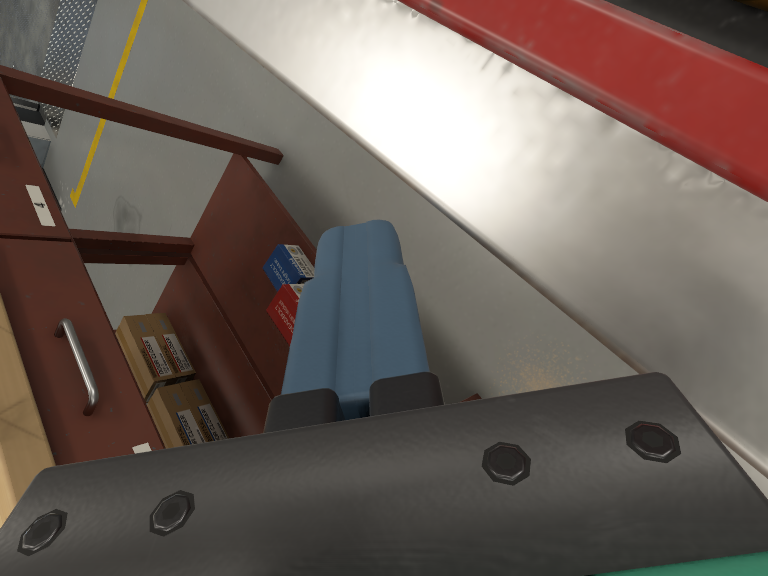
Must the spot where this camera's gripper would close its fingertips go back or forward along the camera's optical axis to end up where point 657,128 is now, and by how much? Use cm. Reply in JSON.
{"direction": "back", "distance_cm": 4.6}

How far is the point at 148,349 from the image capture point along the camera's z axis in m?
1.509

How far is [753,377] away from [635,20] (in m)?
0.063

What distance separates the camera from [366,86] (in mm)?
114

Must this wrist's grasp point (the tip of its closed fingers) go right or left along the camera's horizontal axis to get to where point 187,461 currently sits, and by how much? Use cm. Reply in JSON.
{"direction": "left", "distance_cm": 1.7}

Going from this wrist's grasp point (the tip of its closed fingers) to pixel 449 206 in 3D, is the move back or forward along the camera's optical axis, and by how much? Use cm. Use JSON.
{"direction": "back", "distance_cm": 2.0}

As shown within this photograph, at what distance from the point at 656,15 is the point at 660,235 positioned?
108mm

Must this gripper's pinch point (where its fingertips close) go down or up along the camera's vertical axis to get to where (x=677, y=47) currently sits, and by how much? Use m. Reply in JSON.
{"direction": "up", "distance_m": 0.030}

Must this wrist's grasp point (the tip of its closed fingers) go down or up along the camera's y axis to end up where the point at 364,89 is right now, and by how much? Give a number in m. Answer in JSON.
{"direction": "up", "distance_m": 0.042}

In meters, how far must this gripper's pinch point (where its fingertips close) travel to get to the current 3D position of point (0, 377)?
0.527

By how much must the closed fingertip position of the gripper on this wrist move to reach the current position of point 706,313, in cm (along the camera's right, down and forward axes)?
(6.0, 1.4, -4.7)

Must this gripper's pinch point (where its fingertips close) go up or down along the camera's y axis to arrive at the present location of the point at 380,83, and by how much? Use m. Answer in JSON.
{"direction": "up", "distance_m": 0.042}

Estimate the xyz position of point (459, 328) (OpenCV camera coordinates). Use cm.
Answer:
(19.2, 10.3, 111.9)

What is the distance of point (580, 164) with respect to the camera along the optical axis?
3.32 inches

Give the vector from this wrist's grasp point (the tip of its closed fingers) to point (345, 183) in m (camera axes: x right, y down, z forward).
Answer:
(-0.111, -0.307, 1.209)

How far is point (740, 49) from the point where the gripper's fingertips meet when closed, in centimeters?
12.6

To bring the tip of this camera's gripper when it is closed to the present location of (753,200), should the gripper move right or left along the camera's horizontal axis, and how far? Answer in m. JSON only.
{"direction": "right", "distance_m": 0.065}

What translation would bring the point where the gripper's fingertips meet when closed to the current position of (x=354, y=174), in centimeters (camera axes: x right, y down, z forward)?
(-8.2, -32.9, 118.8)

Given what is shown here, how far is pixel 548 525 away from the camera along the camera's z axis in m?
0.039
